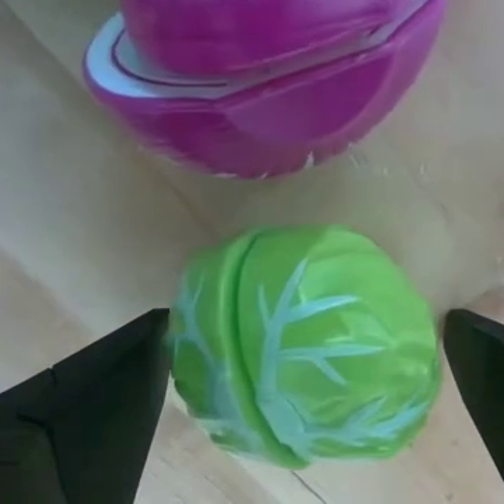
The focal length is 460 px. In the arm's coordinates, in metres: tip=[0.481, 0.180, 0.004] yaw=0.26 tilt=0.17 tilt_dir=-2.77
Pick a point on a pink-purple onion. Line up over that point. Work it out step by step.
Pink-purple onion: pixel (252, 77)
Where the gripper would land: (323, 330)
Gap right in the picture ≈ -0.008 m
Gap up in the picture ≈ 0.057 m
Picture right, in the arm's axes = (cos(yaw), sin(yaw)) = (cos(0.26), sin(0.26)) = (0.966, 0.257)
Picture up, in the arm's axes = (-sin(yaw), cos(yaw)) = (-0.257, 0.966)
Move = gap right × picture right + gap up × picture up = -0.008 × (0.966, 0.257) + 0.057 × (-0.257, 0.966) = (-0.022, 0.053) m
Goal = tip + move = (0.481, 0.180) + (-0.022, 0.053) = (0.459, 0.233) m
Length of the move = √((-0.022)² + 0.053²) = 0.057 m
Lined up already (within 0.02 m)? 0.057 ≥ 0.02, so no
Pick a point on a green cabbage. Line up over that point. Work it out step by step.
Green cabbage: pixel (303, 347)
Where the gripper would land: (323, 330)
Gap right in the picture ≈ -0.001 m
Gap up in the picture ≈ 0.015 m (measured parallel to the ground, though from here the point appears below the landing spot)
Picture right, in the arm's axes = (cos(yaw), sin(yaw)) = (cos(0.26), sin(0.26)) = (0.966, 0.257)
Picture up, in the arm's axes = (-sin(yaw), cos(yaw)) = (-0.257, 0.966)
Move = gap right × picture right + gap up × picture up = -0.001 × (0.966, 0.257) + 0.015 × (-0.257, 0.966) = (-0.005, 0.014) m
Goal = tip + move = (0.481, 0.180) + (-0.005, 0.014) = (0.476, 0.194) m
Length of the move = √((-0.005)² + 0.014²) = 0.015 m
Lined up already (within 0.02 m)? 0.015 < 0.02, so yes
